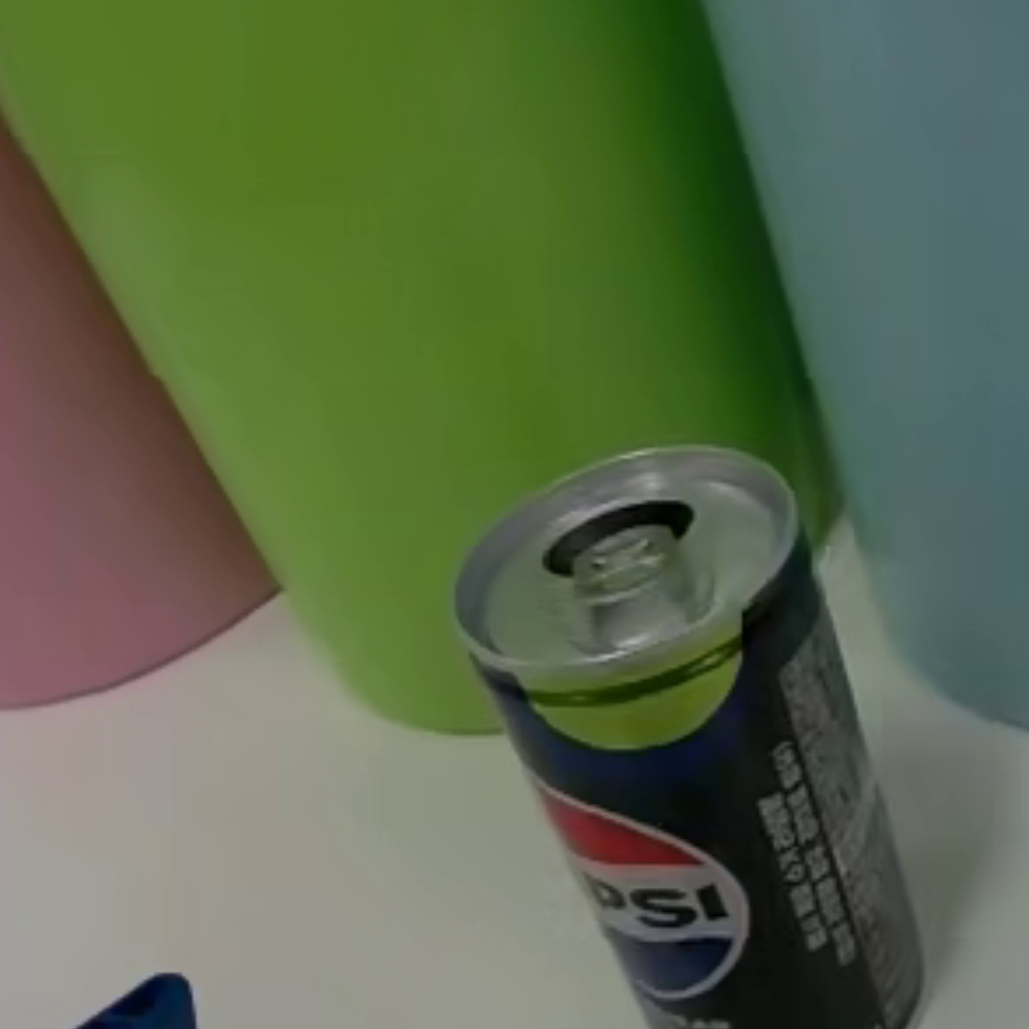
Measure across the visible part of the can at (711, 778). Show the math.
Real size ≈ 4.8 cm
Edge pixels: (563, 842), (856, 717)
Size in the image = sqrt((856 - 563)^2 + (842 - 717)^2) = 319 px
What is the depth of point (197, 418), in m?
0.320
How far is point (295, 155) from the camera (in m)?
0.261
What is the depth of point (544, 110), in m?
0.270
